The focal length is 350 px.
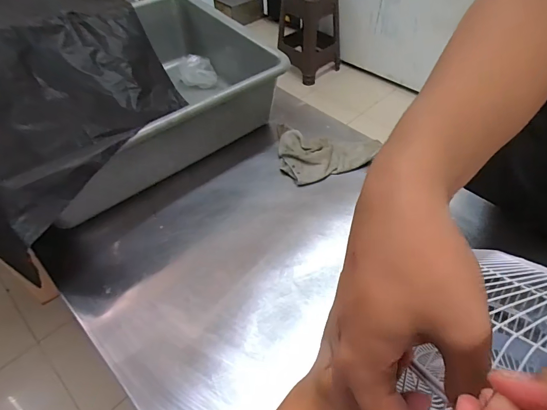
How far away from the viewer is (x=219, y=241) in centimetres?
66.8

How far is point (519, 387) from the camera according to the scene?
0.395 feet

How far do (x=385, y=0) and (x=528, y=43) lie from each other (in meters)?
2.530

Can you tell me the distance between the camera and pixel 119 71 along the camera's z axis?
2.719 ft

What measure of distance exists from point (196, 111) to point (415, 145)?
52.8cm

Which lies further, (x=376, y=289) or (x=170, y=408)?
(x=170, y=408)

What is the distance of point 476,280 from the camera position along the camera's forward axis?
0.149 metres

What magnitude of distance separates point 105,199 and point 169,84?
39.2cm

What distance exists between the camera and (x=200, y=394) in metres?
0.476

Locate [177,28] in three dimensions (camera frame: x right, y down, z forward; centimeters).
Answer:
(-24.8, -46.4, 96.1)

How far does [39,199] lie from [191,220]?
0.802ft

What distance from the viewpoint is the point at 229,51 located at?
36.41 inches

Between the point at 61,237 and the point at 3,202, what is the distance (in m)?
0.107

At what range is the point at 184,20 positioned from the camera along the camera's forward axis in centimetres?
94.7

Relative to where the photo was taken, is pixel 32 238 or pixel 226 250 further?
pixel 226 250

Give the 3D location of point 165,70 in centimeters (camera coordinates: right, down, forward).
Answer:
(-27.2, -34.6, 93.9)

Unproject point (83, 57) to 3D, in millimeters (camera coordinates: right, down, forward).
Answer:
(-400, -313, 793)

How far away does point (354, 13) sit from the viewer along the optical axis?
2.511 m

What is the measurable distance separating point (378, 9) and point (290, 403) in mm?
2724

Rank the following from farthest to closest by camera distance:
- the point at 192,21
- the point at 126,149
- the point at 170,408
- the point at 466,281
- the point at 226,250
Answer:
the point at 192,21
the point at 226,250
the point at 126,149
the point at 170,408
the point at 466,281

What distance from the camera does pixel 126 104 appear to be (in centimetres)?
80.7

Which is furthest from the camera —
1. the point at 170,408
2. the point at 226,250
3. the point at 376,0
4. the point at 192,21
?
the point at 376,0
